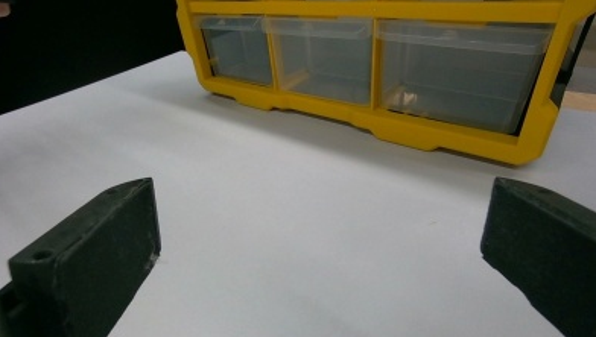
Judging by eye, point (99, 28) is 92.9 cm from the camera.
The distance from the camera to point (389, 234) is 21.6 cm.
The camera's distance to point (25, 158) comes out to 36.1 cm.
Measured in 3D, the distance from point (108, 34) to point (449, 199) is 106.7 cm.
